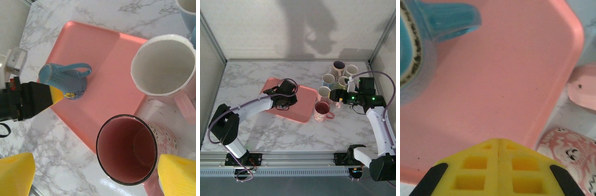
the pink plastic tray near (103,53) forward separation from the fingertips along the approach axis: 35.6 cm
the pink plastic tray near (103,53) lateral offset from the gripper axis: right 1.7 cm
